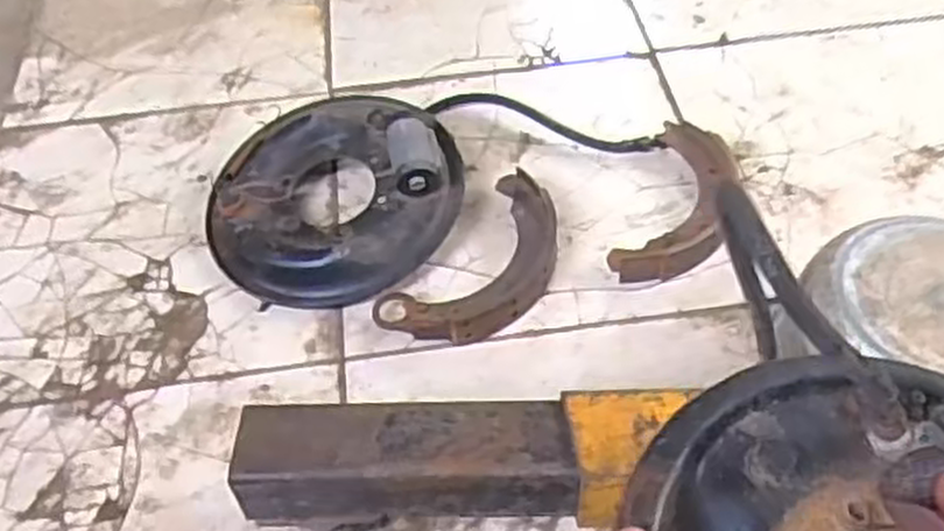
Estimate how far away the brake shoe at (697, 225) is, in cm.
95.7
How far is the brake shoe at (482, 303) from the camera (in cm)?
92.4
